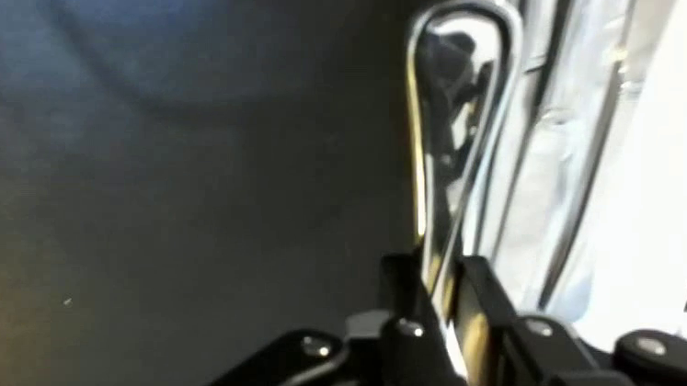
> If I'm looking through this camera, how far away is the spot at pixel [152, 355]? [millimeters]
288
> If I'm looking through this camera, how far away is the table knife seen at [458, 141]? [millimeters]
153
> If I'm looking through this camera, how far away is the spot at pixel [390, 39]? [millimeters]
245
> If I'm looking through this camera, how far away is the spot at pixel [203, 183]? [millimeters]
257
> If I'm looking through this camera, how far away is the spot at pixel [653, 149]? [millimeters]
268
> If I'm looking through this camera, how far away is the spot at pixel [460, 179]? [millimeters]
158
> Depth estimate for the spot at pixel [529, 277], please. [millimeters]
286
